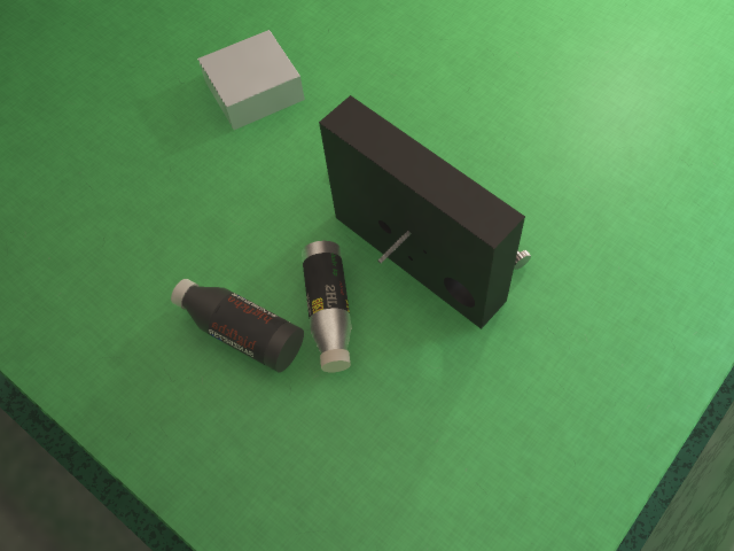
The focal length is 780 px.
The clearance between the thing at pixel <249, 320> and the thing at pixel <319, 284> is 0.7 cm.
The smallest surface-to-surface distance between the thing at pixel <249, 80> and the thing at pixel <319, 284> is 21.3 cm.
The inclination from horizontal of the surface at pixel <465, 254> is 90 deg.
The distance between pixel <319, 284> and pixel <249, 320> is 8.2 cm.
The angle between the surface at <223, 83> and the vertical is 90 deg.
